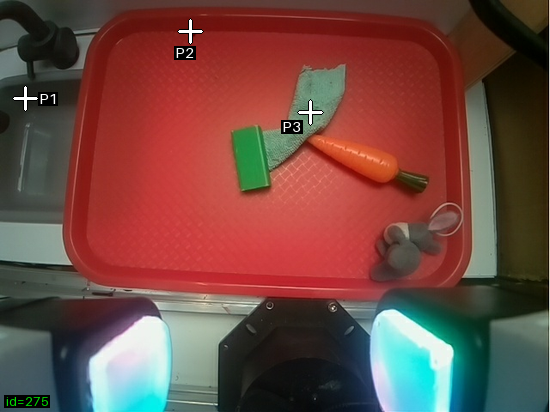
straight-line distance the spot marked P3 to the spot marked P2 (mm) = 176
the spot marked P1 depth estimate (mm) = 338
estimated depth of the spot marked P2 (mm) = 328
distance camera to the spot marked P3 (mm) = 309
